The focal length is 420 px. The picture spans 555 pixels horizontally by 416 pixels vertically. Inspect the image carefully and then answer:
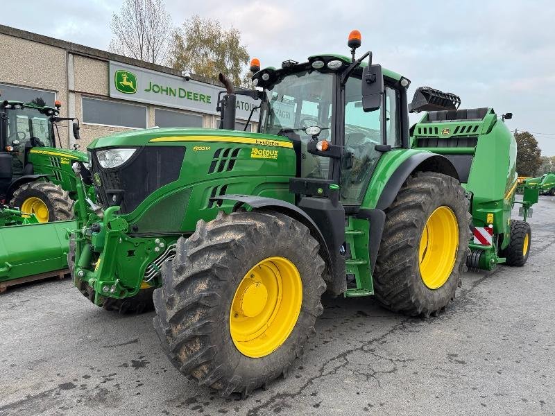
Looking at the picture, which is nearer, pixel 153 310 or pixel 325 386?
pixel 325 386

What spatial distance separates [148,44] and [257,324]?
75.5 feet

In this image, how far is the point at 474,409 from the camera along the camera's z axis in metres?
2.62

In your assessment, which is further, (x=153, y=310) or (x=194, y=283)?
(x=153, y=310)

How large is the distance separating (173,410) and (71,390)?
0.75m

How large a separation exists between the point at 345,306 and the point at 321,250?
1.35 metres

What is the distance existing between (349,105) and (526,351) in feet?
8.27

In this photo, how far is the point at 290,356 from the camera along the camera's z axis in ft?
9.57

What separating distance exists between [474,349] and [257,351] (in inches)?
73.4

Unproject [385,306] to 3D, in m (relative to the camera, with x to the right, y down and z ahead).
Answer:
(1.06, 0.97, 4.15)

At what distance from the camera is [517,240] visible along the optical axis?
255 inches

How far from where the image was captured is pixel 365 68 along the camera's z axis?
3254 mm

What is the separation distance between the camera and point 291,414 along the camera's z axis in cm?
253

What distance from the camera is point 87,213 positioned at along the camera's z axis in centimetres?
345

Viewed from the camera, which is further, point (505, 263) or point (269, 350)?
point (505, 263)

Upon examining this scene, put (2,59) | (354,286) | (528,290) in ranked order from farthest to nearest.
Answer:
1. (2,59)
2. (528,290)
3. (354,286)

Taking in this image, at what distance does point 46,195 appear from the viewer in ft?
23.1

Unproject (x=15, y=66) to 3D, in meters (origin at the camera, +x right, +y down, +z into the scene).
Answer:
(-6.40, -3.47, 10.36)

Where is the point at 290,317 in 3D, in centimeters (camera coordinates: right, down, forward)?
(9, 78, 301)

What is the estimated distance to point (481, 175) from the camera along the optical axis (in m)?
5.97

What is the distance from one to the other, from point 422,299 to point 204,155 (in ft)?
7.95

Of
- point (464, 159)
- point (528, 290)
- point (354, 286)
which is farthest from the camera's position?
point (464, 159)

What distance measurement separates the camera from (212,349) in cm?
247
